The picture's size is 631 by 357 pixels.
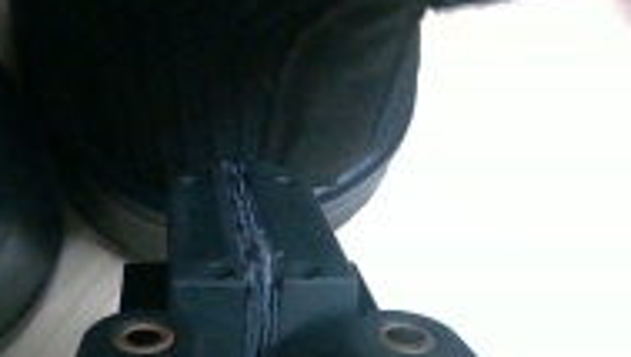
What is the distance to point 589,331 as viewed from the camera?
0.191 m

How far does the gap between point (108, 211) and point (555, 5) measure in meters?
0.137

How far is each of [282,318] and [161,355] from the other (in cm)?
1.5

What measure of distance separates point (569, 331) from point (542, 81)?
65 millimetres

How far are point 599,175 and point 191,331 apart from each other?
0.155m

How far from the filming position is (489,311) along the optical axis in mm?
186

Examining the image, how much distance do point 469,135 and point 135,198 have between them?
0.305 feet

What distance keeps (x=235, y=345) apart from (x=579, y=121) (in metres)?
0.152

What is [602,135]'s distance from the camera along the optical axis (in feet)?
0.681

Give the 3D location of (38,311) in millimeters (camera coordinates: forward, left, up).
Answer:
(160, 64, -31)

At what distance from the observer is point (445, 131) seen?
197mm

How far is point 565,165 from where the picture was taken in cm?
20.3

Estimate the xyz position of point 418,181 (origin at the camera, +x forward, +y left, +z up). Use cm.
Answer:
(19.2, -2.5, -0.1)

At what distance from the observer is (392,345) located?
0.249 feet

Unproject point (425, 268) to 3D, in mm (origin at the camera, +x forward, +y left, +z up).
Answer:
(186, -26, -22)

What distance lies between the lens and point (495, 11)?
0.211 m

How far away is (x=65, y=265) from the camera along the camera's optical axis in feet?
0.538

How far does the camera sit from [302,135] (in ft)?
0.448
